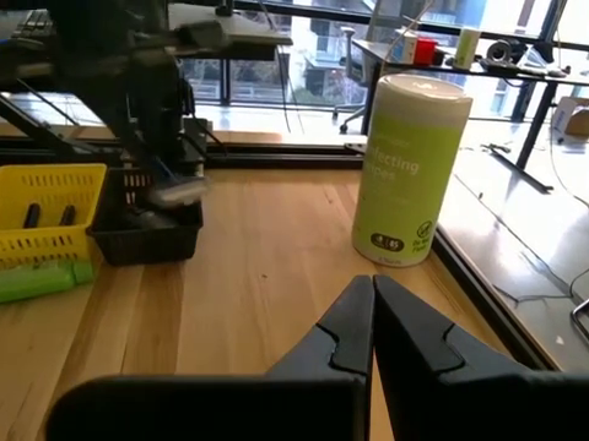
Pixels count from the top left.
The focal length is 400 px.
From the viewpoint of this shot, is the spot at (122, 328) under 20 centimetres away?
Nope
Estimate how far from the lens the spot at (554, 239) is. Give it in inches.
85.8
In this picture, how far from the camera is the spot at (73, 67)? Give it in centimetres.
29.4
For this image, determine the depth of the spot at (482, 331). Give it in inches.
15.9
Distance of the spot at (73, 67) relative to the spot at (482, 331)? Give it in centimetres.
43.4
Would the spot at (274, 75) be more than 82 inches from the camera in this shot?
Yep
